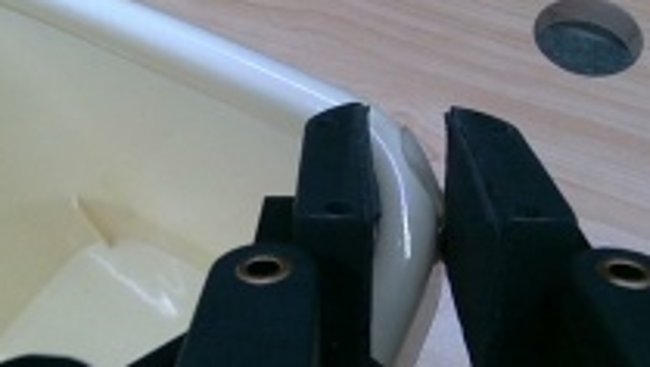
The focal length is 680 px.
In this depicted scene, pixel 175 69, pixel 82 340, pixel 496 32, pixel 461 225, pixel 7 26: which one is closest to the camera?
pixel 461 225

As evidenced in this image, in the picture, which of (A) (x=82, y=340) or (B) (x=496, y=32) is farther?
(B) (x=496, y=32)

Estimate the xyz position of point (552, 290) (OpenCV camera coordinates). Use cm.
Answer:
(2.5, 1.2, 7.4)

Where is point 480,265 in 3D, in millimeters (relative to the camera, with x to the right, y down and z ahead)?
(18, 9, 79)

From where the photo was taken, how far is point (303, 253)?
72 mm

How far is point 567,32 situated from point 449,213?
10.04 inches

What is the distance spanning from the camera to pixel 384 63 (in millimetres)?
313

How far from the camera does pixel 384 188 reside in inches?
3.58

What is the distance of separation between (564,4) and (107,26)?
257 mm

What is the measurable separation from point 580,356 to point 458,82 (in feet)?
0.80

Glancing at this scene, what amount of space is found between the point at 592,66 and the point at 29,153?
23.7 cm

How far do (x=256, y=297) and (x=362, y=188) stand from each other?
0.02 meters

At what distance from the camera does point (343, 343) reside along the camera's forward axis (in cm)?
7.7

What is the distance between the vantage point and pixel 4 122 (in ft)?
0.64

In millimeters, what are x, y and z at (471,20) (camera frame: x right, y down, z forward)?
(71, -80, 321)

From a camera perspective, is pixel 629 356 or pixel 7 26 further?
pixel 7 26

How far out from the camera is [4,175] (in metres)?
0.21

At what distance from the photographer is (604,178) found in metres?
0.27

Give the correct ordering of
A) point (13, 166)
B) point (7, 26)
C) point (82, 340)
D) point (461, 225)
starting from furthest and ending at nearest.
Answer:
point (82, 340) → point (13, 166) → point (7, 26) → point (461, 225)

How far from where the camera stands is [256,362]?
0.192ft

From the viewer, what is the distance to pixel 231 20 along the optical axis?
335 mm

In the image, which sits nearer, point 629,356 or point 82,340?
point 629,356
